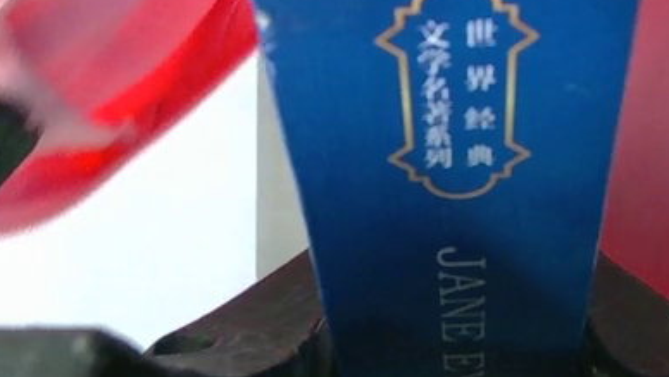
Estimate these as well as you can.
The distance from the camera to the blue book @ x=449, y=6 is 2 in.
The distance between the camera and the surface at x=497, y=315 comes out to 3 in.
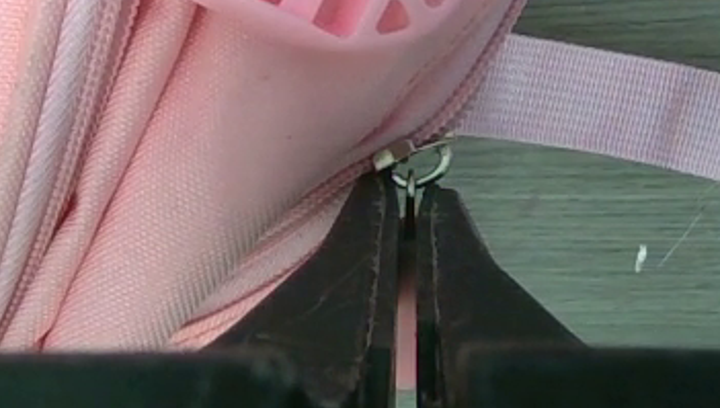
The distance from the camera to the pink webbing strap @ x=692, y=121 is 9 in.
The distance between the camera and the small metal zip slider @ x=419, y=162 comes out to 6 in.
